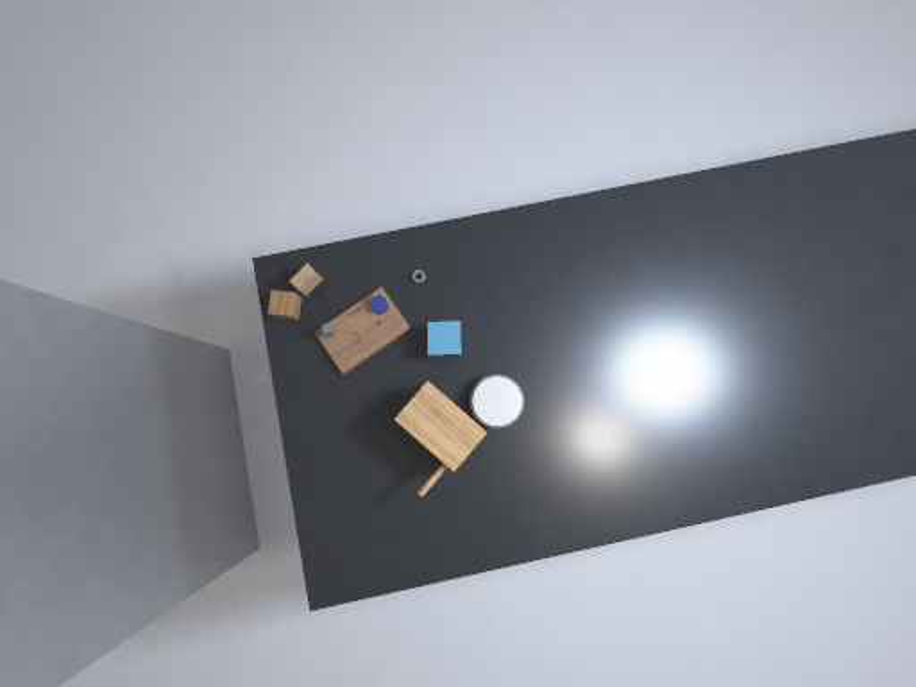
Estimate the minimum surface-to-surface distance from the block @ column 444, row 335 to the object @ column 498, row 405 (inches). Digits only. 2.0
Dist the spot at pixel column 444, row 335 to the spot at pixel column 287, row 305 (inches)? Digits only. 10.1
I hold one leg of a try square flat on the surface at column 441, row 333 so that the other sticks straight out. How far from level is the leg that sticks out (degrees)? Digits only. 90
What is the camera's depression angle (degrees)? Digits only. 82
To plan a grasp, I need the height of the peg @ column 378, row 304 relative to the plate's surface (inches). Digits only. 0.6
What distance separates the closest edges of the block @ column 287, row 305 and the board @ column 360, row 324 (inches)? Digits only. 1.5
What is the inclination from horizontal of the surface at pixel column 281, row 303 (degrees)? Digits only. 0
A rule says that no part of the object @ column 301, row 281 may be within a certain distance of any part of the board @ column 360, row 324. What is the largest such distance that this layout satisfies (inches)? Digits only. 2.5
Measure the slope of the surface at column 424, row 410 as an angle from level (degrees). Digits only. 0
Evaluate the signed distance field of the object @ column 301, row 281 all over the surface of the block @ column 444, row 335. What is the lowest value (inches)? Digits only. 7.7
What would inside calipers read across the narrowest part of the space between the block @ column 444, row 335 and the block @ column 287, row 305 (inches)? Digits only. 8.5
